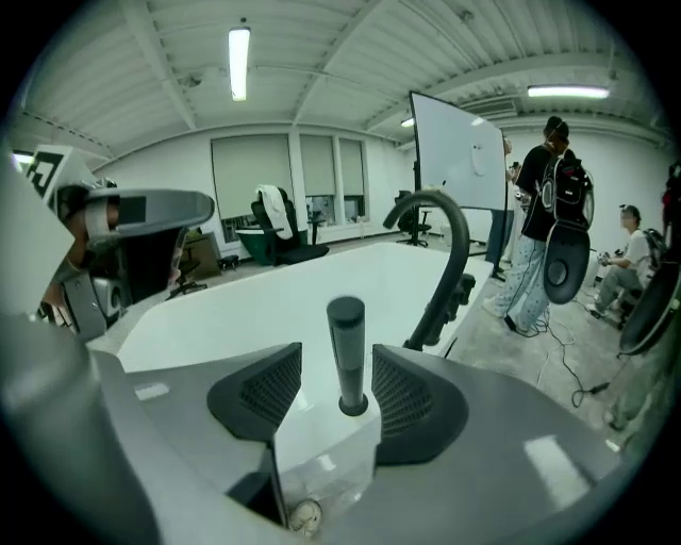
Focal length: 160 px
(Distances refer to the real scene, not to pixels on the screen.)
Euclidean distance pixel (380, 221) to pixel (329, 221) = 1.35m
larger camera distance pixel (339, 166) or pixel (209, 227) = pixel (339, 166)
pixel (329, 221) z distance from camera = 3.69m
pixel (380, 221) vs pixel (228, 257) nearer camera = pixel (228, 257)
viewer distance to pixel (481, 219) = 2.60m
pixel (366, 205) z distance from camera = 3.84m
